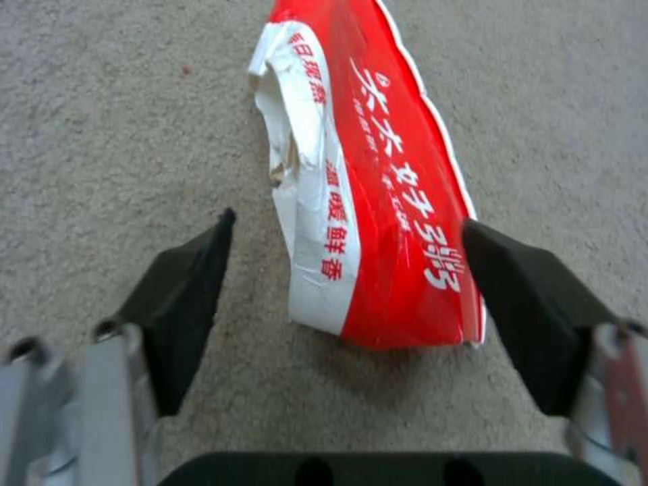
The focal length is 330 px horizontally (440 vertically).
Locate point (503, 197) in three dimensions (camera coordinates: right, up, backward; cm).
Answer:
(10.3, 2.0, -18.9)

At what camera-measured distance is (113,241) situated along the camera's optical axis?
145mm

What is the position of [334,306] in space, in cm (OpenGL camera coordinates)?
(0.4, -1.8, -12.5)

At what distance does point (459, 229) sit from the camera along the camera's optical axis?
0.138 metres

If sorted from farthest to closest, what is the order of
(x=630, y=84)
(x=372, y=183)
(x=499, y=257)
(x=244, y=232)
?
(x=630, y=84) → (x=244, y=232) → (x=372, y=183) → (x=499, y=257)

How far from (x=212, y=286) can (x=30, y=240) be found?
92mm

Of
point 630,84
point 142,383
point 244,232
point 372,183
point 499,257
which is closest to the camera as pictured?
point 142,383

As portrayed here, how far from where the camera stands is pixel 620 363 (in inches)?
2.79

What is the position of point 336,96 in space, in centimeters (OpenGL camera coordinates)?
(0.5, 4.7, -13.9)

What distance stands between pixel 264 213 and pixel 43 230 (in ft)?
0.311

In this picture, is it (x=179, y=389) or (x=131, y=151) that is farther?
(x=131, y=151)

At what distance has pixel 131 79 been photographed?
16.9 centimetres

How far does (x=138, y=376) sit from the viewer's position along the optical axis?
0.075 metres

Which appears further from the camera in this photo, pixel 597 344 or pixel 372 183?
pixel 372 183

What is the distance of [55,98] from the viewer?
159 mm

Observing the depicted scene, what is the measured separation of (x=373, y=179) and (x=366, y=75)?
0.044 metres

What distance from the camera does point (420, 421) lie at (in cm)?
15.0

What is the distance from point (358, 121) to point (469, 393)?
0.110 meters

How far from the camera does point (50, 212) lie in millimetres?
143

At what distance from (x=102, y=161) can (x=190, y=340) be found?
10.4cm

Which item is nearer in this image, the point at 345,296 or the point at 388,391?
the point at 345,296

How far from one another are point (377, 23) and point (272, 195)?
8.7 centimetres

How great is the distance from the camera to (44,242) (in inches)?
5.44
